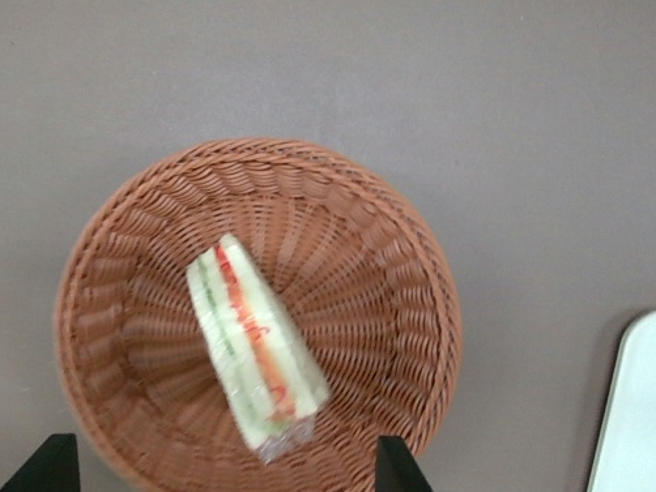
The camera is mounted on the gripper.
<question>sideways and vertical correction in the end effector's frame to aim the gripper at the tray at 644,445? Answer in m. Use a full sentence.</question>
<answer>The alignment correction needed for the tray at 644,445 in the end effector's frame is 0.329 m right and 0.128 m down.</answer>
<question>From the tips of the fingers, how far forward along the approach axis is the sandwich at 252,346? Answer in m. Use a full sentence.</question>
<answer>Ignoring sideways offset, the sandwich at 252,346 is ahead of the fingertips along the gripper's pointing direction by 0.157 m.</answer>
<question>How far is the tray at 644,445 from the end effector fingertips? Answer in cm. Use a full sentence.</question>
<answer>Measured from the fingertips, the tray at 644,445 is 42.7 cm away.</answer>
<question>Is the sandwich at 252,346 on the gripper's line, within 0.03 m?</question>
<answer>Yes.</answer>
